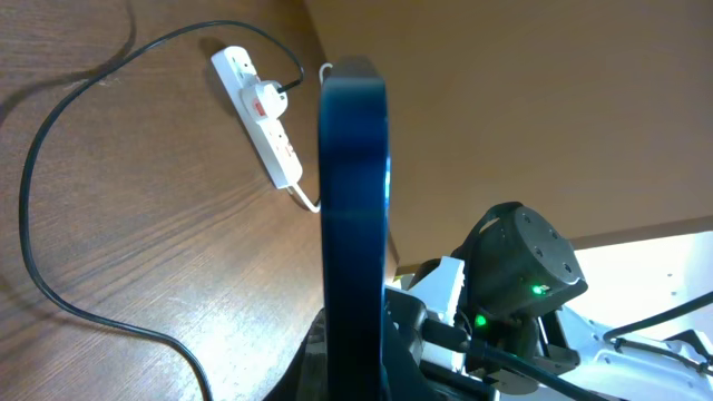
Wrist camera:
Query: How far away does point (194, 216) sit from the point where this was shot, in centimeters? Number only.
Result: 38.3
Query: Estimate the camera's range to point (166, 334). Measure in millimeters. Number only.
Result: 319
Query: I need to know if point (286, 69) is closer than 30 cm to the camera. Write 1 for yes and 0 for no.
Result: 0
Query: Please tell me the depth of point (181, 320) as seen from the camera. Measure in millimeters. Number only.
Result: 336
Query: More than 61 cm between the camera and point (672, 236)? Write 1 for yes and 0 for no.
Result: 1
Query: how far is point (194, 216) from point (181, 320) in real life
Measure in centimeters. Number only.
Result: 10.6
